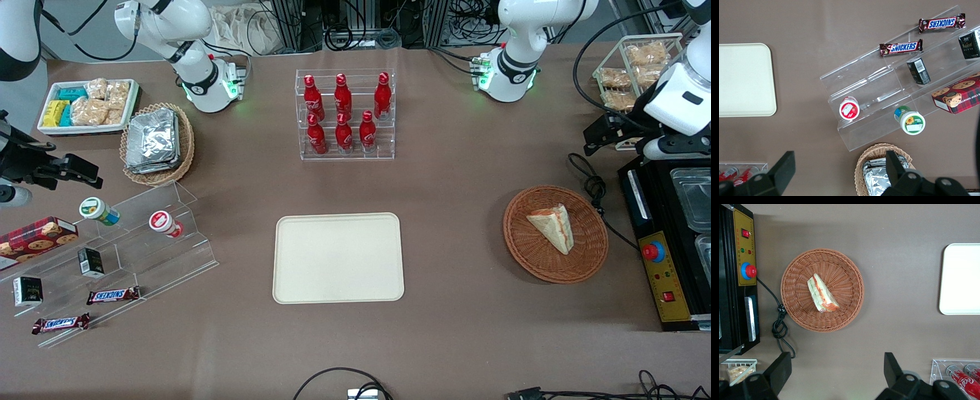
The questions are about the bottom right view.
Planning a pinch grasp on the basket seen at column 849, row 273: how wide is it?
A: 207mm B: 291mm
B
Find the depth of the basket seen at column 849, row 273.
A: 1383mm B: 571mm C: 889mm D: 2152mm
B
What is the depth value of the sandwich seen at column 822, row 293?
A: 507mm B: 256mm C: 130mm D: 1003mm
A
